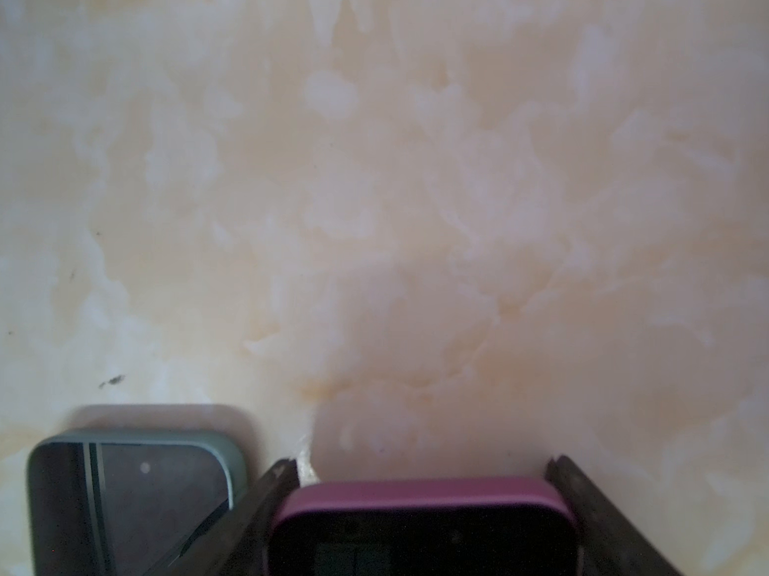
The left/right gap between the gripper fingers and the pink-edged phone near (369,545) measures 1.1 centimeters to the left.
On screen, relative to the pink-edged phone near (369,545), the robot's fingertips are higher.
